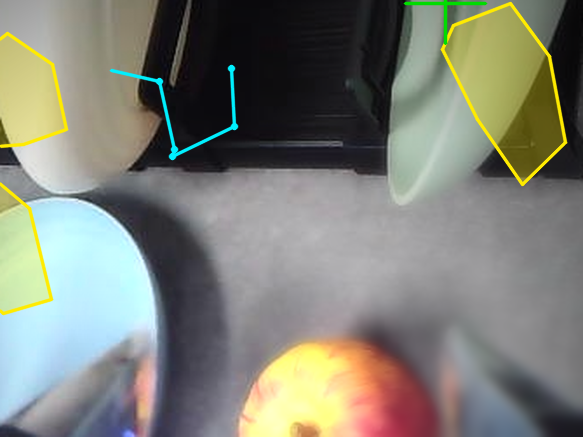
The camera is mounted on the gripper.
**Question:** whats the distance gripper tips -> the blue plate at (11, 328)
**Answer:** 345 mm

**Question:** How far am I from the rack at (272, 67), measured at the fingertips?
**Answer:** 291 mm

